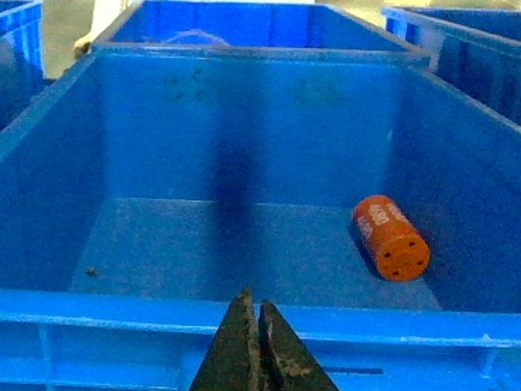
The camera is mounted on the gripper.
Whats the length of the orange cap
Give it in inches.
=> 3.4
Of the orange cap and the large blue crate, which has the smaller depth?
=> large blue crate
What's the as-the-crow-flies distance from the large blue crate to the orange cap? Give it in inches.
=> 14.0
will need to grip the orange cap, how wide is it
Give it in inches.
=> 1.8
